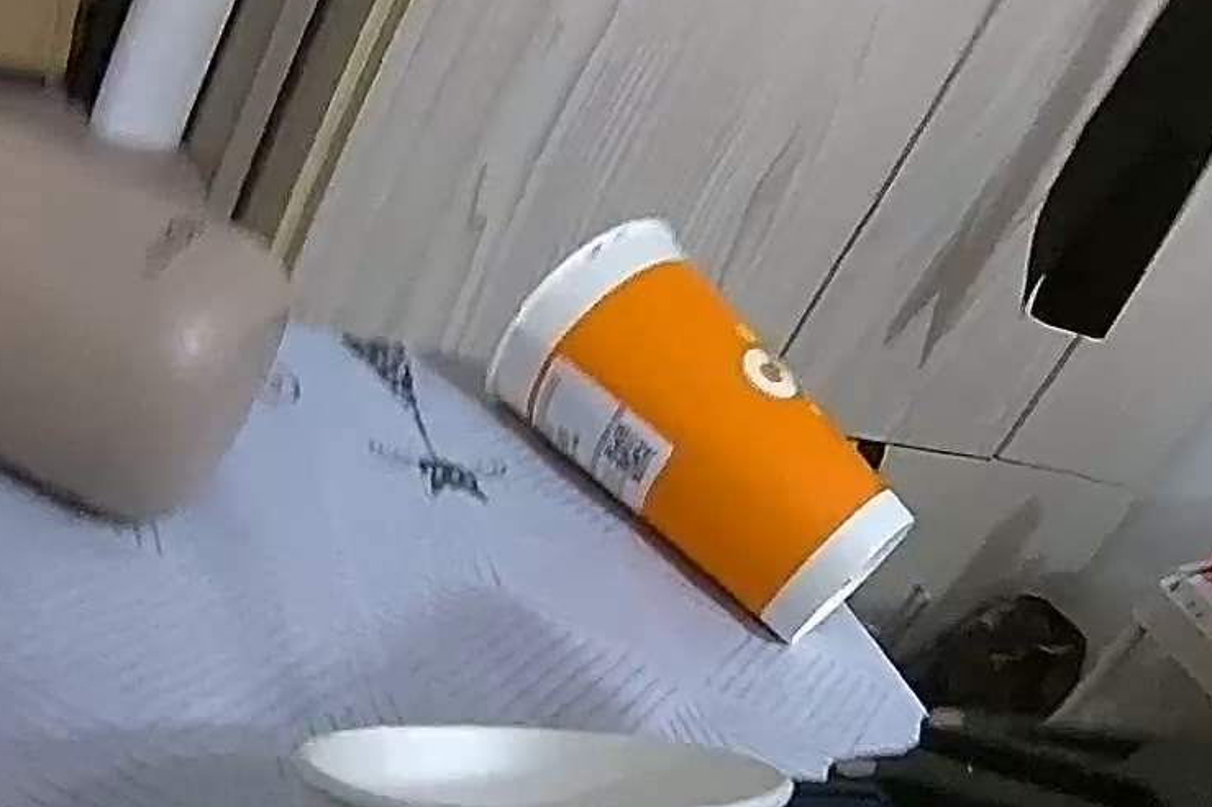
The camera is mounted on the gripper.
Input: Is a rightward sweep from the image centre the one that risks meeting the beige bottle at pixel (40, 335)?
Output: No.
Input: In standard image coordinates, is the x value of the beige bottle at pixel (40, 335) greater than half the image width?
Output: No.
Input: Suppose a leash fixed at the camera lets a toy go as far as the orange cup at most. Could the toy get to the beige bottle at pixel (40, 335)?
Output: Yes.
